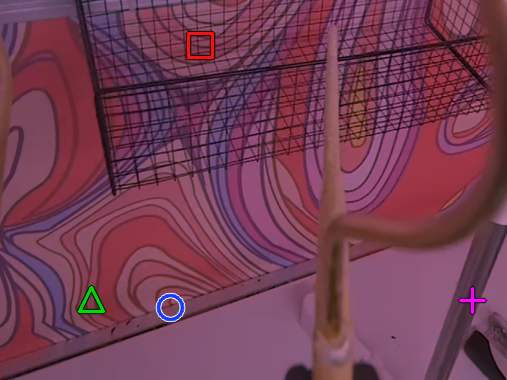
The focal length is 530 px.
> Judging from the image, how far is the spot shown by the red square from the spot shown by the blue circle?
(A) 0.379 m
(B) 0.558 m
A
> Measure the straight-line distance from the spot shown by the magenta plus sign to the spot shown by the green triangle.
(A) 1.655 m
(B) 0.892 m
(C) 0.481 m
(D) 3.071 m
C
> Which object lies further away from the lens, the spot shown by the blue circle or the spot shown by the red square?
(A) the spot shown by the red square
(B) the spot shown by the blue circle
B
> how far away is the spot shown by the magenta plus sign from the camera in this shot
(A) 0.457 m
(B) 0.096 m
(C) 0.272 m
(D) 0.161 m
A
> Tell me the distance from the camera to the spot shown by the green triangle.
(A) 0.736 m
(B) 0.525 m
A
